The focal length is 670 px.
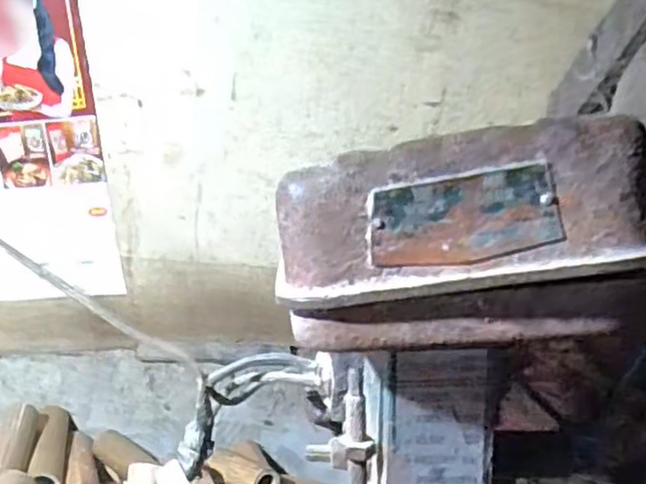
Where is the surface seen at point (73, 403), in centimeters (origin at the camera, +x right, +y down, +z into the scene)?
(-40.7, 26.3, 102.8)

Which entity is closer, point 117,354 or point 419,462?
point 419,462

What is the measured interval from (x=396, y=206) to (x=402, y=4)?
2.131ft

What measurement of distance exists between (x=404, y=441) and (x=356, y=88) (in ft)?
2.11

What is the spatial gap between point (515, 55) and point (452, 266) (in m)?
0.69

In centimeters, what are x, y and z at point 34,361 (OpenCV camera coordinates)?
(-48.0, 19.6, 104.4)

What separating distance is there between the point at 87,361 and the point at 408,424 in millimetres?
825

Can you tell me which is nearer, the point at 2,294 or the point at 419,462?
the point at 419,462

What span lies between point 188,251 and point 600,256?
757 mm

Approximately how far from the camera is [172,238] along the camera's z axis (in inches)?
38.37

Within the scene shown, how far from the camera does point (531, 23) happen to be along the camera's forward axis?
91.6 centimetres

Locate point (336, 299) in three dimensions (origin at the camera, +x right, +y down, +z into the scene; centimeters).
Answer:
(0.4, 2.5, 29.2)

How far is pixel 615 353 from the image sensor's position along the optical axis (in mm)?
825

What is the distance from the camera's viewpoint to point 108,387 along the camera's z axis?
1.04 metres

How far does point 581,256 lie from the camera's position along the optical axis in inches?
11.45

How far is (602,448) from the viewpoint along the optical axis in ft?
2.70

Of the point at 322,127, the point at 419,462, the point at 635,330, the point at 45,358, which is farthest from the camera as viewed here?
the point at 45,358

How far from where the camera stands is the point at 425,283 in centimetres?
29.1

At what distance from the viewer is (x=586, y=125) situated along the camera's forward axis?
29.1 cm

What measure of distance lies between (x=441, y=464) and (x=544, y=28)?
27.47 inches

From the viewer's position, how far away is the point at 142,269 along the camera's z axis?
100.0 cm

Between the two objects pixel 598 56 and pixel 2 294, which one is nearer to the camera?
pixel 598 56

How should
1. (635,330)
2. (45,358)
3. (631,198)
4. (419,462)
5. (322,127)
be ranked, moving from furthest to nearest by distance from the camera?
(45,358) > (322,127) > (635,330) > (419,462) > (631,198)
